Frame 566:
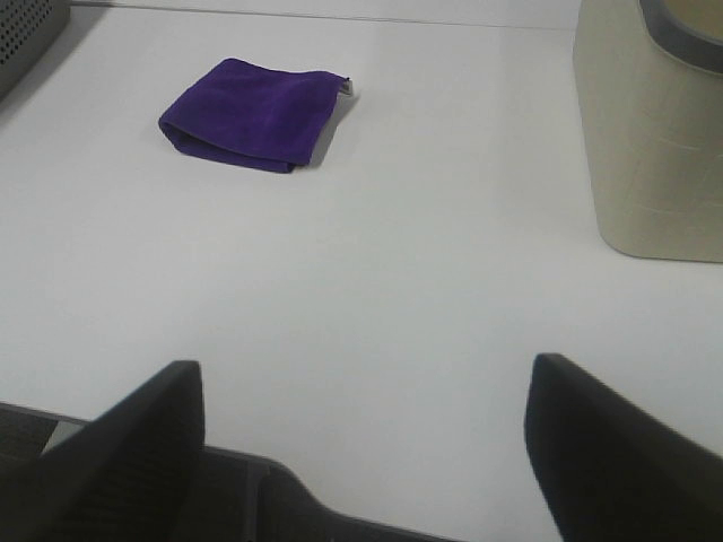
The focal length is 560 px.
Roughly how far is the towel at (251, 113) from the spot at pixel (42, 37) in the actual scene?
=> 36.7 centimeters.
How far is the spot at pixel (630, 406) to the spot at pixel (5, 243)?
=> 62.6 centimeters.
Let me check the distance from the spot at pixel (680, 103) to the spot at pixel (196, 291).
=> 40.3 centimeters.
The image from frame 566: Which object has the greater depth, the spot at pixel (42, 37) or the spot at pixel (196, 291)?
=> The spot at pixel (42, 37).
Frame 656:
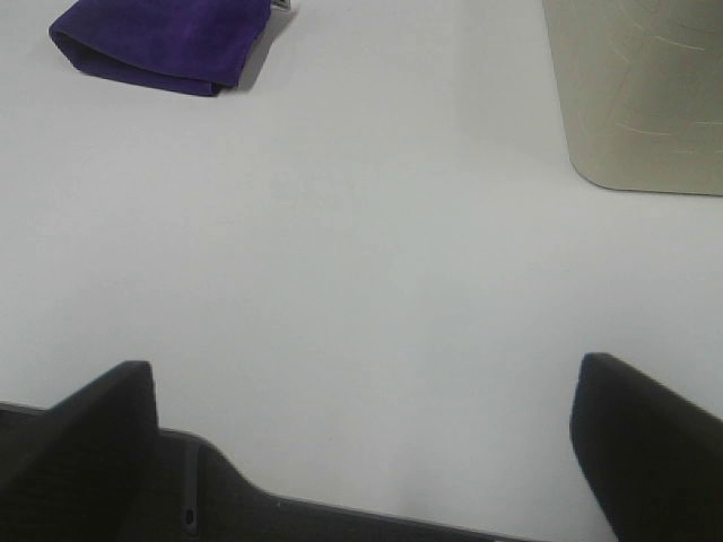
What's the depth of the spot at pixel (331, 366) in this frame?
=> 36.7 centimeters.
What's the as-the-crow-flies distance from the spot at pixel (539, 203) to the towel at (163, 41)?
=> 35.4 centimeters.
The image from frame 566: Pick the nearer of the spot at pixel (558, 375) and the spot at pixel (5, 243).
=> The spot at pixel (558, 375).
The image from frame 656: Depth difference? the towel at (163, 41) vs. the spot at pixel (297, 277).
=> 10.4 centimeters.
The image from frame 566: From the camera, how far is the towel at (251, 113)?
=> 61.9 centimeters.
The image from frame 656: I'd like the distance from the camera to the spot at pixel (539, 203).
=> 43.7 centimeters.
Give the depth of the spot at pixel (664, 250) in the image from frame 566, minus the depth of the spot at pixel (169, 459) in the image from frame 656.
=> 14.1 centimeters.
